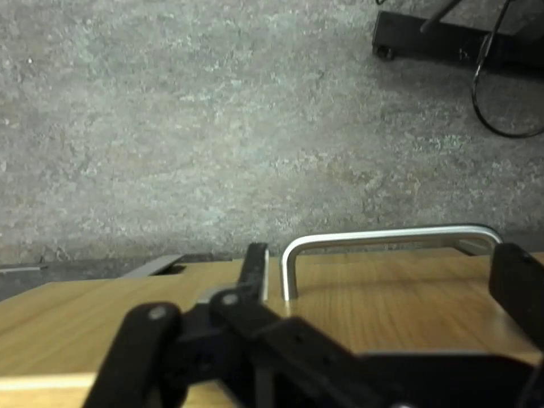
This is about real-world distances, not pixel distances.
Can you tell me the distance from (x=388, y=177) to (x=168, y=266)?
51.7cm

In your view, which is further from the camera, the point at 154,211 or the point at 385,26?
the point at 154,211

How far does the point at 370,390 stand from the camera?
0.07 m

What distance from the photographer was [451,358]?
93 millimetres

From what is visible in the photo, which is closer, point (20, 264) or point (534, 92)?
point (534, 92)

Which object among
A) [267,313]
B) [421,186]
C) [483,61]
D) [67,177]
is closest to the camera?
[267,313]

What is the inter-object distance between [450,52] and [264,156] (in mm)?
453

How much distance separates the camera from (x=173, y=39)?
96.8 cm

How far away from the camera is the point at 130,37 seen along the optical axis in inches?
38.51

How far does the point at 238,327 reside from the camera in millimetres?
103

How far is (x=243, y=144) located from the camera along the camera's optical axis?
0.97 m

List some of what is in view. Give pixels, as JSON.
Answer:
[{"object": "silver handle", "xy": [392, 233]}]

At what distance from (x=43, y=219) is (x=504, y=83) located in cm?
111.4

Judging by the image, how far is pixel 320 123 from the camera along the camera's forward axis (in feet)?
3.11

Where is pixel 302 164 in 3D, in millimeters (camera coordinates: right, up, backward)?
(72, 91, -960)

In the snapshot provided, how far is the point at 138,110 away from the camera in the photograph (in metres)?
0.99

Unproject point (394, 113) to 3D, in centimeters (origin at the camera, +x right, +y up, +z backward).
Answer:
(27.8, 20.5, -92.7)

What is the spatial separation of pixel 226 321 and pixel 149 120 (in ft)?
3.12
